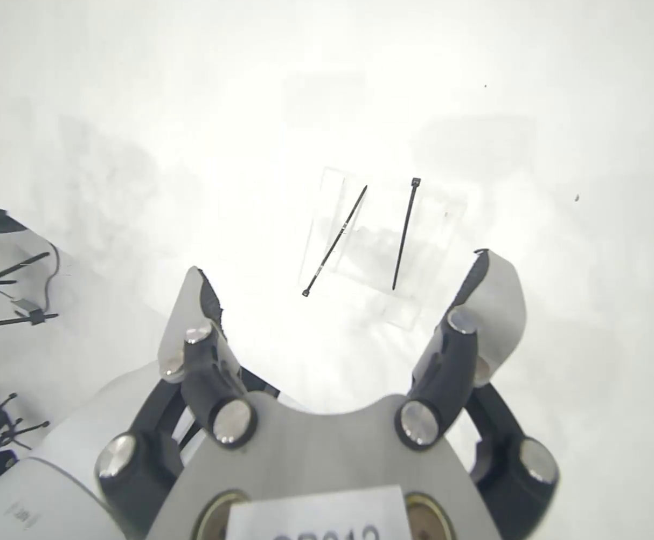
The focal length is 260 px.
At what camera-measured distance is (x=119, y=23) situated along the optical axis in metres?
0.222

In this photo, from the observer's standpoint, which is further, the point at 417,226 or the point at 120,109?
the point at 120,109

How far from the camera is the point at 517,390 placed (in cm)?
19.7

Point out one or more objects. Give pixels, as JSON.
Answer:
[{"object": "clear plastic sheet", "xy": [438, 222]}]

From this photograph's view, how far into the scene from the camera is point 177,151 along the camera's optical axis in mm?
245

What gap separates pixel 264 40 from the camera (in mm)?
182

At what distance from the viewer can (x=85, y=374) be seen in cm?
216.9

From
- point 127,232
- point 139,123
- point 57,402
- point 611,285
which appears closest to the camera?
point 611,285

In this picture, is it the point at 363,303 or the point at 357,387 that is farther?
the point at 357,387

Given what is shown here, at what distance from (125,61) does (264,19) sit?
0.538 ft

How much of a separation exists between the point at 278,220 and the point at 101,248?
0.286 meters

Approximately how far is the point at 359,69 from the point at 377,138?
4.9 cm

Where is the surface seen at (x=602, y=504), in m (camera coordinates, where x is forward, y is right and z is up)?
(0.199, 0.227, -0.192)

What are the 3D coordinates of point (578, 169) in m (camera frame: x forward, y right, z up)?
(0.142, 0.158, 0.063)

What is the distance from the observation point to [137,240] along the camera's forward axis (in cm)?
30.6

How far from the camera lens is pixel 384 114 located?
0.169 meters

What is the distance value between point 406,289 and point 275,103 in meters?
0.191

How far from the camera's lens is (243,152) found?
8.64 inches
